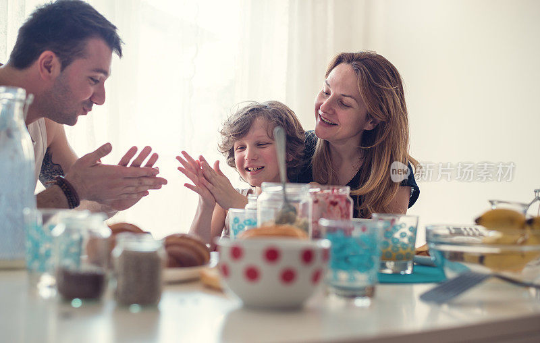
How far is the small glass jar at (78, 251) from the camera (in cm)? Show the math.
Edges: (84, 211), (84, 301)
Physical size ≈ 11.4 cm
Size in pixels = 301 - 211 = 90 px
Focal length ≈ 530 px
Depth = focal length × physical size / size in pixels = 530 × 11.4 / 90 = 67.1 cm
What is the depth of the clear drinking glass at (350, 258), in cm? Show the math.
Edges: (352, 219), (352, 297)
Physical size ≈ 10.9 cm
Size in pixels = 297 - 219 = 78 px
Depth = focal length × physical size / size in pixels = 530 × 10.9 / 78 = 74.1 cm
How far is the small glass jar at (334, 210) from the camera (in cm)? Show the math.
Edges: (319, 185), (319, 238)
Physical size ≈ 9.8 cm
Size in pixels = 238 - 185 = 53 px
Depth = focal length × physical size / size in pixels = 530 × 9.8 / 53 = 98.0 cm
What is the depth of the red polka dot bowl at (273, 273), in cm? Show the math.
Edges: (218, 269), (327, 269)
Physical size ≈ 13.5 cm
Size in pixels = 327 - 218 = 109 px
Depth = focal length × physical size / size in pixels = 530 × 13.5 / 109 = 65.6 cm
